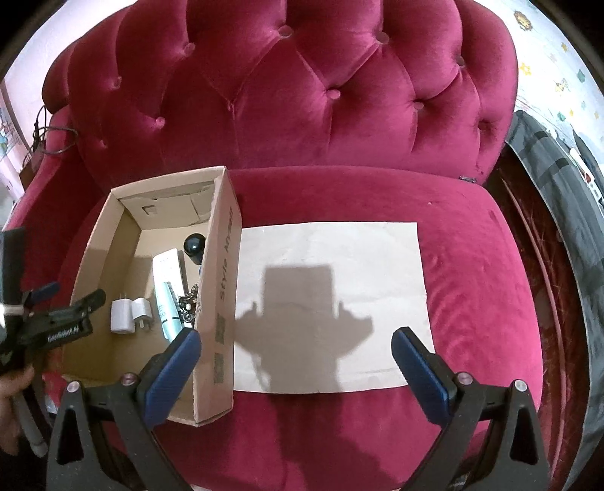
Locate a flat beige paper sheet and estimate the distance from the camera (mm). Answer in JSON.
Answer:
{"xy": [332, 295], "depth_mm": 306}

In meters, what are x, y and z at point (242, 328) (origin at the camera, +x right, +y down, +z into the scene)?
(-0.071, 0.087, 0.290)

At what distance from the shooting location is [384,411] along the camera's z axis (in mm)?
230

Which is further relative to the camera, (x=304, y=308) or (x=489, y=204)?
(x=489, y=204)

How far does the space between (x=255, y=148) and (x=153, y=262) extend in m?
0.284

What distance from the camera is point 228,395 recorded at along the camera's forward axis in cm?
22.9

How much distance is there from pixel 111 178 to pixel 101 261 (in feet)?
1.161

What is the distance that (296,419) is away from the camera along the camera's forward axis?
0.232 m

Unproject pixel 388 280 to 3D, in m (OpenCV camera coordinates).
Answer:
(0.129, 0.027, 0.309)

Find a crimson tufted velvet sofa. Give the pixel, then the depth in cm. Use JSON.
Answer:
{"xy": [302, 94], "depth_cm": 33.2}

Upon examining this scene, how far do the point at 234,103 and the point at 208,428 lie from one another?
507 millimetres

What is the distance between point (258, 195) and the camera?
39.9cm

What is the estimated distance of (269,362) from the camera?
10.53 inches

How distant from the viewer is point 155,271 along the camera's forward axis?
0.304 meters

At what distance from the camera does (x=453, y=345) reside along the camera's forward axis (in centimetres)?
26.2

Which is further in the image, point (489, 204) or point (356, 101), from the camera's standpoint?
point (489, 204)

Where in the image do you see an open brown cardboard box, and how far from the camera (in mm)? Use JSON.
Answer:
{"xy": [223, 287], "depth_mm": 252}

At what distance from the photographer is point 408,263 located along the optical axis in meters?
0.318

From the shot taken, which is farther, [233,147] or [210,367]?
[233,147]

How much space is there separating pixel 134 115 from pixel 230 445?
2.010 ft
